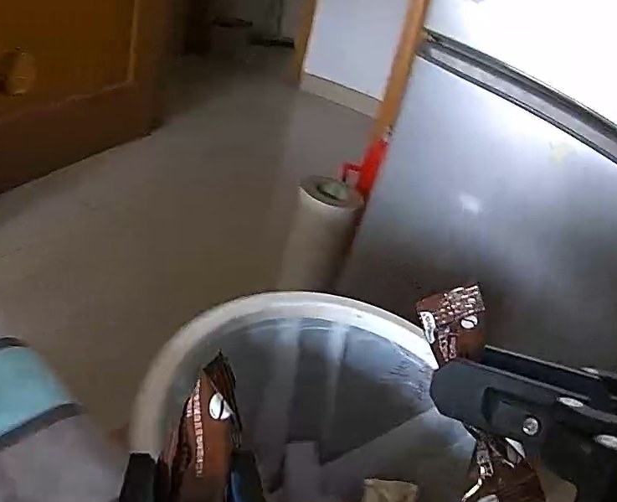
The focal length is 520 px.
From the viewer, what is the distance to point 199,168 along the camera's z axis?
1543 mm

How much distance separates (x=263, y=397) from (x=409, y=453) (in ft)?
0.398

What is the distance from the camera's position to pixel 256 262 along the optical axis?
1214 mm

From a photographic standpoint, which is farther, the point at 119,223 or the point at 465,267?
the point at 119,223

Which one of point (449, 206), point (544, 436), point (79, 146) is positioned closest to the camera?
point (544, 436)

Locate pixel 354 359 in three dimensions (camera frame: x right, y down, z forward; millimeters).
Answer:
(35, 78, 376)

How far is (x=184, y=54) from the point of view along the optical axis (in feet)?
8.888

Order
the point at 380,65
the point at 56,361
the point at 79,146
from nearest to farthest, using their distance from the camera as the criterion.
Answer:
1. the point at 56,361
2. the point at 79,146
3. the point at 380,65

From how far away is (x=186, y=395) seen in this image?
0.953 ft

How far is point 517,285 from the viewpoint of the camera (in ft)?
2.341

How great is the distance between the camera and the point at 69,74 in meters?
1.217

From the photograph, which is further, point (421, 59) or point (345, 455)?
point (421, 59)

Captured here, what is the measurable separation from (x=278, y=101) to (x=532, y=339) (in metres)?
1.840

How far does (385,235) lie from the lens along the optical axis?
801 mm

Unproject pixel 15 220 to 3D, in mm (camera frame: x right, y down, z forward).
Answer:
(-690, -92, 1092)

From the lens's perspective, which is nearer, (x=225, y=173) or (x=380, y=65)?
(x=225, y=173)

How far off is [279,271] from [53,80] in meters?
0.766

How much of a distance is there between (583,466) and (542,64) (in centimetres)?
62.0

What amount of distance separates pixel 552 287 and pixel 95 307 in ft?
2.673

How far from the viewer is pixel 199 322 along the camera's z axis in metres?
0.306

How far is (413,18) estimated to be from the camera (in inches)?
44.68

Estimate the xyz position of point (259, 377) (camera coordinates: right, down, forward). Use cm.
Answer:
(-3.5, 9.1, 36.2)

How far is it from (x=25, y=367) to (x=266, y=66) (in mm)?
2898
